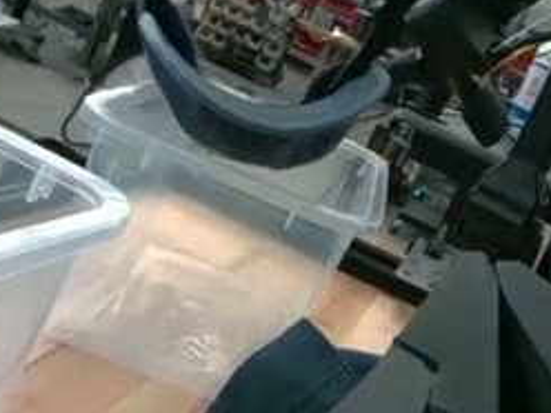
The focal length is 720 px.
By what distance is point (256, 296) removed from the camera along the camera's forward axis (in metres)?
0.488

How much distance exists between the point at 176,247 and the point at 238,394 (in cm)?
10.4

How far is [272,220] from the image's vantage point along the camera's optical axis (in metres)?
0.469

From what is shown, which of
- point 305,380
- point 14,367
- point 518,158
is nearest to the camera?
point 14,367

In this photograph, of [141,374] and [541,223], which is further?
[541,223]

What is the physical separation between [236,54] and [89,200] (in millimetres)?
3495

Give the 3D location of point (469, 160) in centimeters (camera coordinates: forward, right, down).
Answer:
(98.3, 27.2, -6.3)

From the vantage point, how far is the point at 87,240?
30.7 centimetres

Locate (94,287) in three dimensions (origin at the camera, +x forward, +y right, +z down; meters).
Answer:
(0.492, -0.110, 0.050)

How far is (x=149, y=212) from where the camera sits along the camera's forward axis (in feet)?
1.581

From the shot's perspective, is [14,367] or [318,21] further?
[318,21]

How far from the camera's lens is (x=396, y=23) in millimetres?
492

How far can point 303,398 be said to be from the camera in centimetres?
43.3

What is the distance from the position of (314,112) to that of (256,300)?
138 mm

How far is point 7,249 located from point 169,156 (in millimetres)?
201

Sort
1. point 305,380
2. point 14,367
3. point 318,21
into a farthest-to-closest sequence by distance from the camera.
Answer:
point 318,21
point 305,380
point 14,367

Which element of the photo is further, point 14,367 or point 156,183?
point 156,183

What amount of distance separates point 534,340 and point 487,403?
1.5cm

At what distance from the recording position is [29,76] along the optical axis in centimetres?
317.1

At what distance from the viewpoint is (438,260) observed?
0.822 metres

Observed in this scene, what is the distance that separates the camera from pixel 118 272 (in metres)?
0.491

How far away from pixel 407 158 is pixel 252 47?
2800mm

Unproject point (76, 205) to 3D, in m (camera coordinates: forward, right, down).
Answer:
(0.350, -0.086, -0.001)
